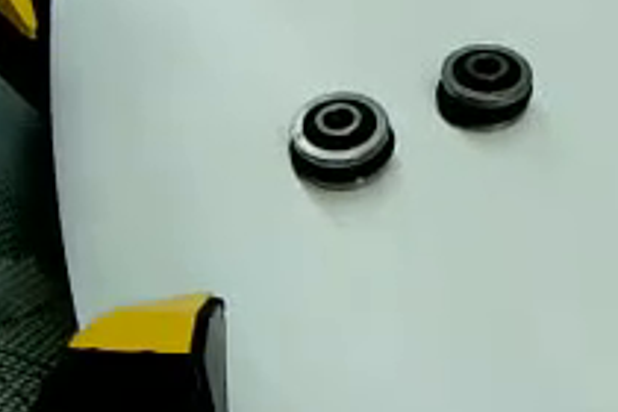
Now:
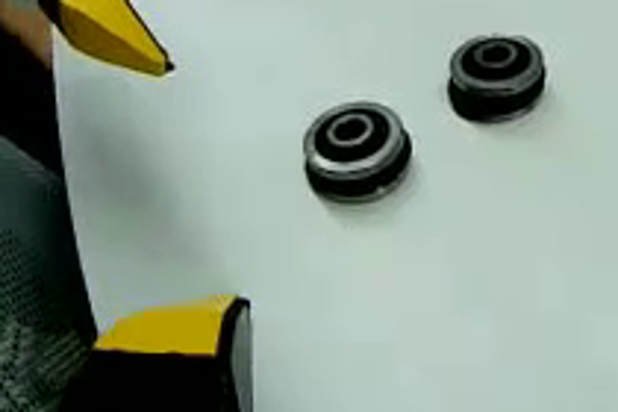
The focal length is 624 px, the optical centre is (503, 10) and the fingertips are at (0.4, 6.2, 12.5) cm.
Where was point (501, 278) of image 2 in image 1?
[469, 285]
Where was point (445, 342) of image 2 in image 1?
[410, 342]
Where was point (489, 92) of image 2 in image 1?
[477, 102]
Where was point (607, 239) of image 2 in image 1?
[574, 262]
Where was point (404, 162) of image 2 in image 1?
[386, 157]
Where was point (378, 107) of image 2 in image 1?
[366, 100]
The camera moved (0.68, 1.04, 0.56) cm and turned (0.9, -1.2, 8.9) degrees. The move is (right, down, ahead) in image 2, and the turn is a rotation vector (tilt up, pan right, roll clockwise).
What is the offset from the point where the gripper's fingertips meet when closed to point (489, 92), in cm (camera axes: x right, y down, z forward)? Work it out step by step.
Same point in image 1: (477, 102)
Lens distortion: small
With the camera's turn undone = (477, 102) rotated by (-0.9, 1.2, -8.9) degrees = (505, 114)
Parallax in y = 114 − 92 = 22 px
Pixels from centre = 114 − 10 = 104 px
Depth = (focal length × move down − pixels from centre × move ahead) / parallax = (624 × 1.04 − 104 × 0.56) / 22 = (648.96 − 58.24) / 22 = 590.72 / 22 = 26.9 cm
Right of the camera = (x − centre x) × depth / focal length = (489 − 503) × 26.9 / 624 = -0.6 cm
Down from the camera = (y − centre y) × depth / focal length = (92 − 10) × 26.9 / 624 = 3.5 cm
Offset = (right, down, depth) − fingertips = (-0.6, 3.5, 26.9) − (0.4, 6.2, 12.5) = (-1.0, -2.7, 14.4) cm
Between the fingers? no
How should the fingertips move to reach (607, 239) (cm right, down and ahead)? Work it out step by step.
Same point in image 1: (574, 262)
Lens distortion: too large to triangulate
Depth ≈ 20.9 cm
Right of the camera ≈ 3.7 cm
Down from the camera ≈ 8.1 cm
Offset = (right, down, depth) − fingertips = (3.7, 8.1, 20.9) − (0.4, 6.2, 12.5) = (3.3, 1.9, 8.4) cm
Between the fingers? no
